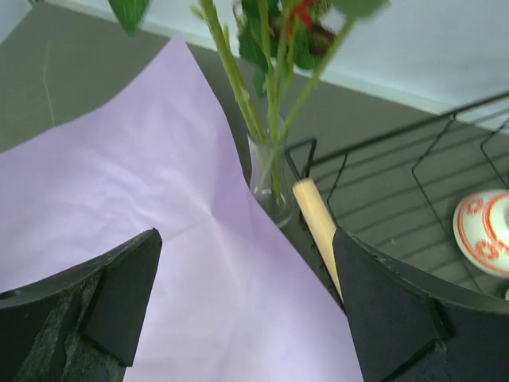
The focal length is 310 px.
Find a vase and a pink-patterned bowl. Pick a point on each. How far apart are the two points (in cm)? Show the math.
Vase: at (269, 189), depth ~ 38.0 cm
Pink-patterned bowl: at (481, 215), depth ~ 38.2 cm
Difference in the image plane ~ 26.6 cm
Depth difference = 38.2 - 38.0 = 0.2 cm
Straight-line distance = sqrt(difference in the image plane**2 + depth difference**2) = sqrt(26.6**2 + 0.2**2) = 26.6 cm
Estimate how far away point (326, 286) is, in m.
0.410
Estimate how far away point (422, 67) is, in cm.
47.5
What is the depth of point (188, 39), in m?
0.578
